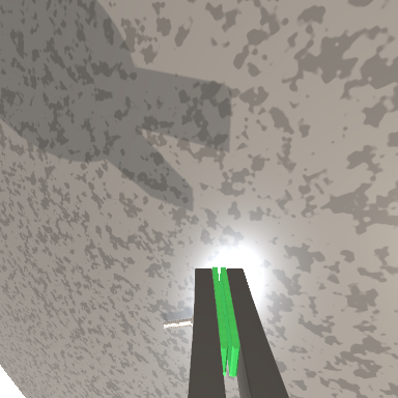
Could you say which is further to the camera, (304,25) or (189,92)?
(189,92)

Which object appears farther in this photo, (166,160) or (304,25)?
(166,160)

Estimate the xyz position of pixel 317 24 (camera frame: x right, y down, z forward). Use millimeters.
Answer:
(42, -62, 85)

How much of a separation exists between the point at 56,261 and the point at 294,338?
0.21m

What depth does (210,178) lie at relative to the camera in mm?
122

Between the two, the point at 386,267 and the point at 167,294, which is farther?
the point at 167,294

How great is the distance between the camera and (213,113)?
0.11m

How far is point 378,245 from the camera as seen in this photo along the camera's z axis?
10.2cm

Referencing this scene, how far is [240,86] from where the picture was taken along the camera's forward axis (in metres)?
0.10

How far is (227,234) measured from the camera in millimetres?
130

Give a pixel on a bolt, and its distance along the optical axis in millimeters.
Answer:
[178, 323], 165 millimeters

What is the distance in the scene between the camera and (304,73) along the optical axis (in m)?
0.09

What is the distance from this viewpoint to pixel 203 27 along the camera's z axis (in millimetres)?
99

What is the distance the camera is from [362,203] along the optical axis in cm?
9.9

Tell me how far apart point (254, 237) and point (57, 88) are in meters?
0.15

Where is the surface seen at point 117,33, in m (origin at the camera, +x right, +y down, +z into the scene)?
(-0.041, -0.082, 0.115)

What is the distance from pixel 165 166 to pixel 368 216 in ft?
0.32
